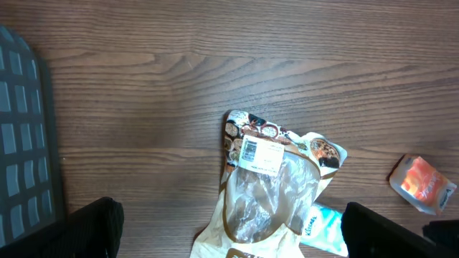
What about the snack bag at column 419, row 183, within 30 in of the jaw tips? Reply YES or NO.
YES

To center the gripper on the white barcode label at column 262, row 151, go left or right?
right

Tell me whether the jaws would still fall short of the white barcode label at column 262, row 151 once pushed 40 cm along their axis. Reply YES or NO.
NO

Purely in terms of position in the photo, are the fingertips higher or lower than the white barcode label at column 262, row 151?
lower

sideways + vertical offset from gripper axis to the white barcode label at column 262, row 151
right 1.4 in and down 2.7 in

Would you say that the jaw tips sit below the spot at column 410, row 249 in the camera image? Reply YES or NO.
NO

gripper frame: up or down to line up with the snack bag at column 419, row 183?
down

